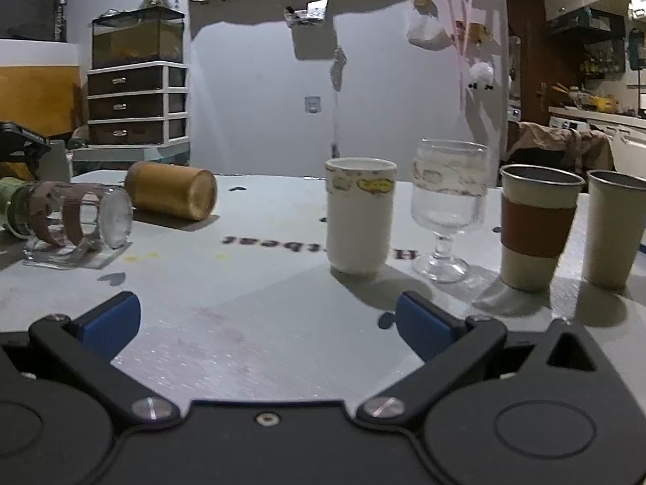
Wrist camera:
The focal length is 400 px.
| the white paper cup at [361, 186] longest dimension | 4 in. |
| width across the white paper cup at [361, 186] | 2 in. |
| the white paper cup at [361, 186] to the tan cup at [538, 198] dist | 6 in. |
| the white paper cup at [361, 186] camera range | 13 in. |
